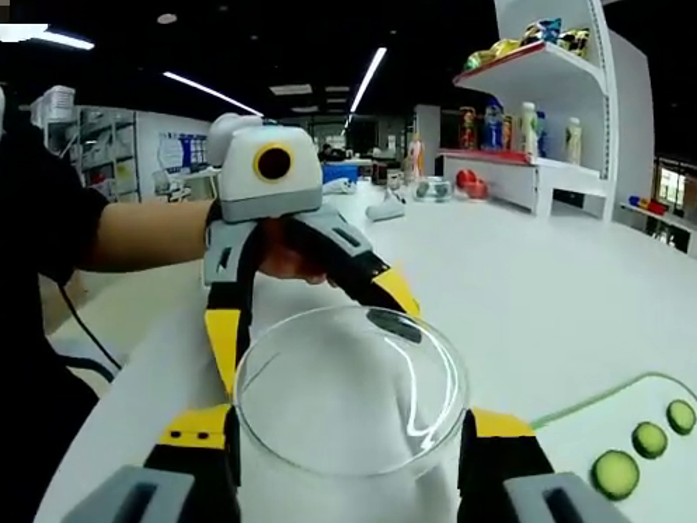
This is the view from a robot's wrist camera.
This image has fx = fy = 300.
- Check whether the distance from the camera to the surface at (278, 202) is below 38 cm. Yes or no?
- yes
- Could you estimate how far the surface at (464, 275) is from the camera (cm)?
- Maybe 33.4 cm.
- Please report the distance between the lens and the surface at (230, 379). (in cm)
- Estimated at 12.1 cm.
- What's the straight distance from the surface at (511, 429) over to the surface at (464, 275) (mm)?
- Best guess: 274 mm.
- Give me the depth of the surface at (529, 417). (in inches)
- It's about 5.3 in away.
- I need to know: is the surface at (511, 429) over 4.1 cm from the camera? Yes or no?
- yes
